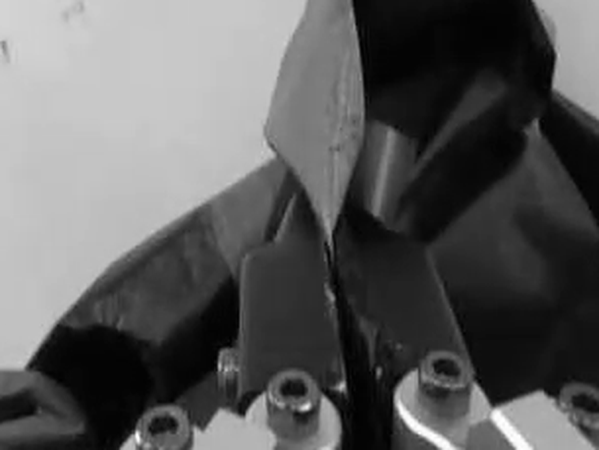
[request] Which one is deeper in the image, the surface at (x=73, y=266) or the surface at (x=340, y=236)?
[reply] The surface at (x=73, y=266).
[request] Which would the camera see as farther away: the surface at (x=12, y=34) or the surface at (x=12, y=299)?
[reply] The surface at (x=12, y=299).
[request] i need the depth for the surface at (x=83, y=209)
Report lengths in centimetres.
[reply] 59.7 centimeters.
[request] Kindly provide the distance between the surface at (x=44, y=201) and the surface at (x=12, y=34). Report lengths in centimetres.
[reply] 12.3 centimeters.
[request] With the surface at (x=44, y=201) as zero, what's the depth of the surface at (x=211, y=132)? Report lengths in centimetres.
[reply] -9.0 centimeters.
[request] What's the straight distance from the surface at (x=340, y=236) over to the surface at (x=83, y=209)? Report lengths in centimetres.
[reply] 52.1 centimeters.
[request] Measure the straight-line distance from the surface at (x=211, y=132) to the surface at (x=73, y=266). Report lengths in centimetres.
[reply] 20.0 centimeters.
